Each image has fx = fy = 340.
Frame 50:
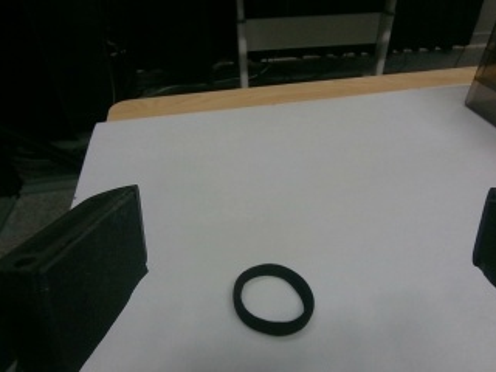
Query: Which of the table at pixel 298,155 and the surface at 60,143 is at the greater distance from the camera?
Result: the surface at 60,143
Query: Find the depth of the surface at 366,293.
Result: 8.3 inches
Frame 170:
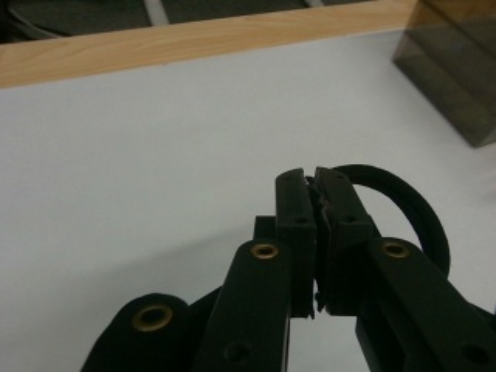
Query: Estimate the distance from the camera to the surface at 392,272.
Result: 2.6 inches
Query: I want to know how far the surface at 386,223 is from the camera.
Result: 9.4 inches
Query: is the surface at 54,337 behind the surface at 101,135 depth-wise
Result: no
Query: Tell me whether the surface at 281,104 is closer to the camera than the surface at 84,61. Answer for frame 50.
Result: yes
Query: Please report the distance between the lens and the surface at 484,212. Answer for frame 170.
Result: 9.8 inches
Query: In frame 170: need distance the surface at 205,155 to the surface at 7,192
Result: 5.4 inches
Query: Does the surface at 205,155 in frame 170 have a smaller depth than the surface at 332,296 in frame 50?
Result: no
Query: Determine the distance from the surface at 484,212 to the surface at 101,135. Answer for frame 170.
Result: 12.1 inches
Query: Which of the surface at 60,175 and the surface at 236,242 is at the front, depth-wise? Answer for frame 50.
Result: the surface at 236,242
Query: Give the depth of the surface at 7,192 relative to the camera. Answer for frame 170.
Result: 9.6 inches
